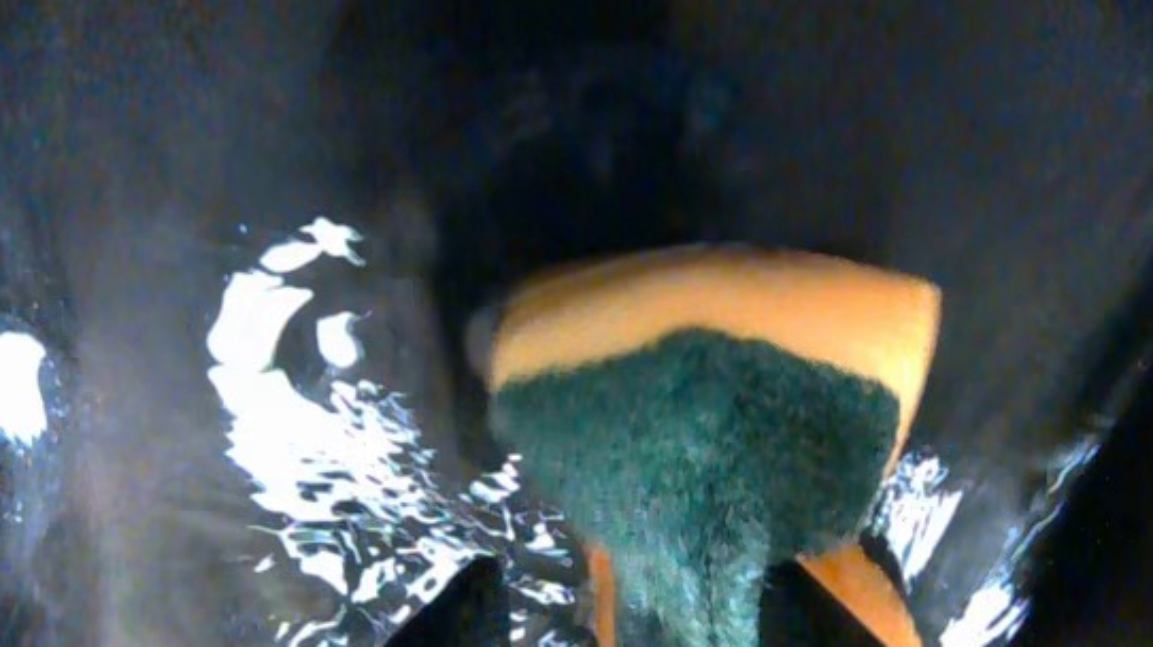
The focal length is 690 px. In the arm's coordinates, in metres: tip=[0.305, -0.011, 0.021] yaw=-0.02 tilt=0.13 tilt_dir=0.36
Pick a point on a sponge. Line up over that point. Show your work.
Sponge: at (709, 369)
Going straight down, the gripper lands at: (620, 564)
Gap right in the image ~ 0.011 m
Gap up in the image ~ 0.029 m
Image right, in the arm's axes = (cos(yaw), sin(yaw)) = (cos(-0.02), sin(-0.02)) = (1.000, -0.020)
Image up, in the arm's axes = (-sin(yaw), cos(yaw)) = (0.020, 1.000)
Move = gap right * image right + gap up * image up = 0.011 * (1.000, -0.020) + 0.029 * (0.020, 1.000) = (0.012, 0.029) m
Goal = tip + move = (0.305, -0.011) + (0.012, 0.029) = (0.317, 0.018) m
Distance to move = sqrt(0.012**2 + 0.029**2) = 0.031 m
Lined up already (within 0.02 m)? 0.031 >= 0.02, so no
